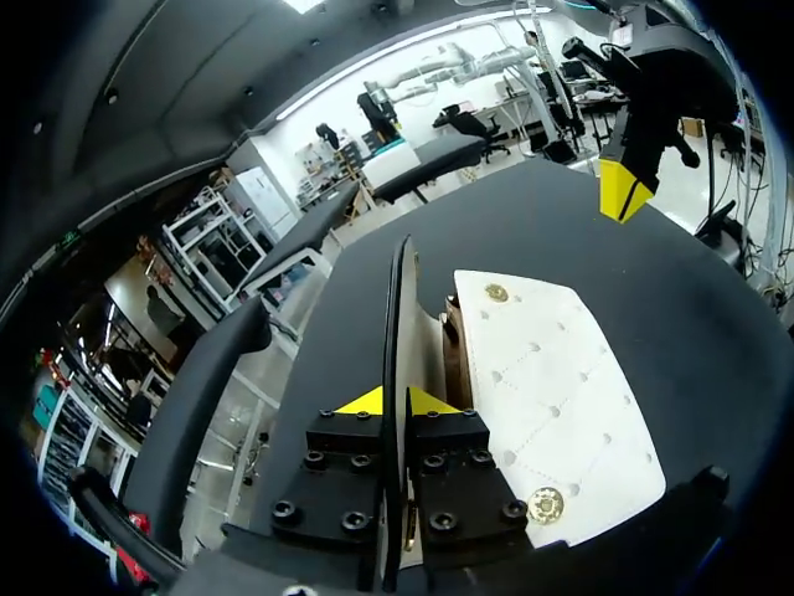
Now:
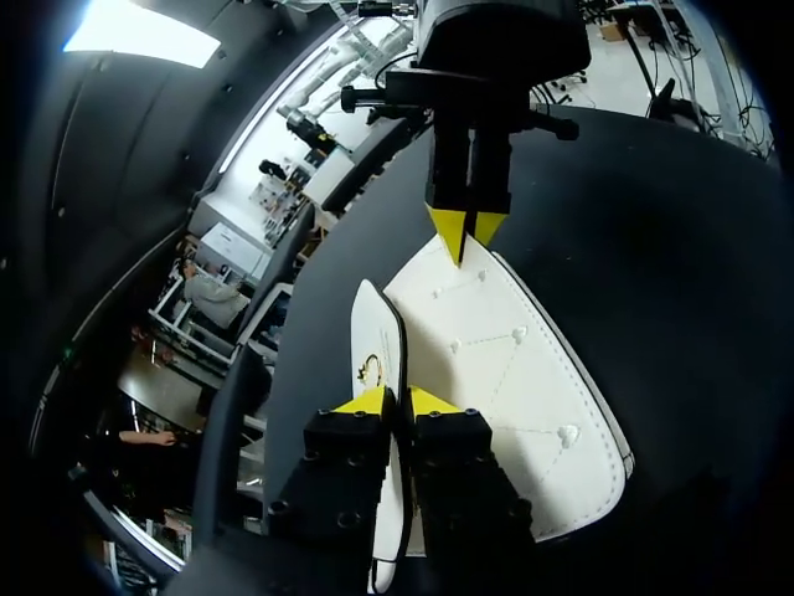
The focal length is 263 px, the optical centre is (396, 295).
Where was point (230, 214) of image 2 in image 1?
[272, 162]
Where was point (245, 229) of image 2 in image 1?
[281, 181]
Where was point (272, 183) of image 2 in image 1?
[322, 147]
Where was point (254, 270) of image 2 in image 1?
[277, 224]
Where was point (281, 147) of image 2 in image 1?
[343, 117]
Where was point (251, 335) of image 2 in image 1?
[258, 287]
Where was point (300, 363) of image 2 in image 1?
[345, 344]
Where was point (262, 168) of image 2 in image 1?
[318, 130]
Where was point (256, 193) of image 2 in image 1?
[303, 151]
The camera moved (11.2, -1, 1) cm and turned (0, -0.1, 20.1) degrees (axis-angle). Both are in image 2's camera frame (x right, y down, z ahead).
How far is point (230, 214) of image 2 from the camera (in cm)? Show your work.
Same point in image 1: (272, 162)
Lens distortion: too large to triangulate
Depth by eye ~ 468.0 cm
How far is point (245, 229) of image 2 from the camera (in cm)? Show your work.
Same point in image 1: (281, 181)
Lens distortion: too large to triangulate
Depth by eye ~ 477.6 cm
